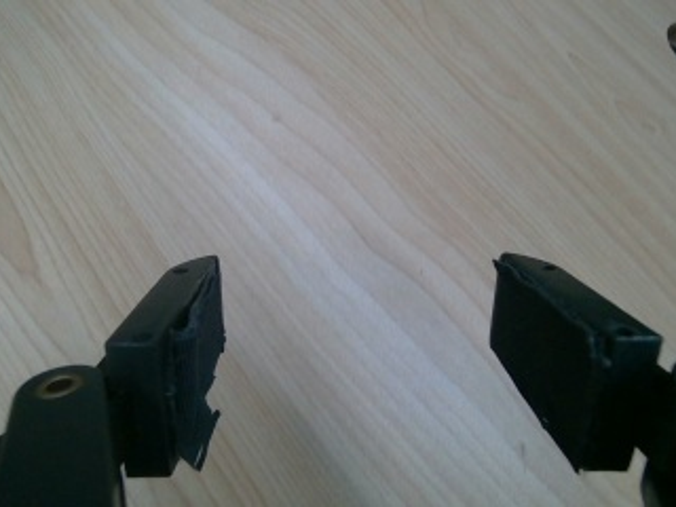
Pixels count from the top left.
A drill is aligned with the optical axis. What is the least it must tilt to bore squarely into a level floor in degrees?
Approx. 27°
